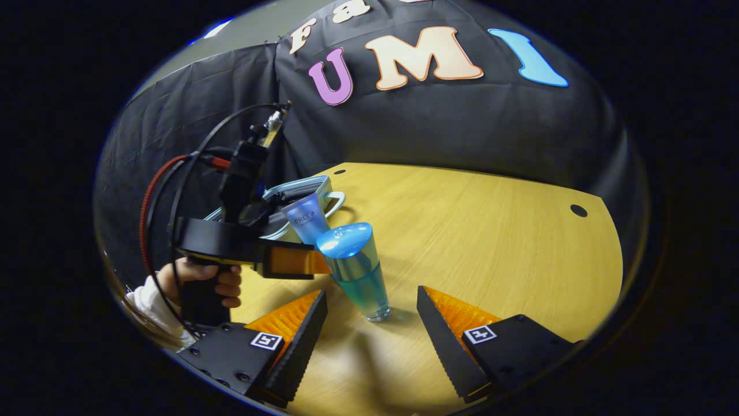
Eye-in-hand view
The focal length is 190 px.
Seen from the camera, the wooden table at (490, 248) lies at a depth of 25.7 cm.
The distance separating the surface at (376, 311) and the tube at (305, 218) is roughly 14.5 cm.
Relative to the camera, the suitcase at (288, 193) sits at a depth of 55.7 cm.
A straight line from the suitcase at (288, 193) to the wooden table at (490, 248) would be 56.9 cm long.
The distance of the surface at (297, 266) from the surface at (352, 171) is about 65.5 cm.
For the surface at (376, 311) versus the surface at (480, 139), closer to the camera is the surface at (376, 311).
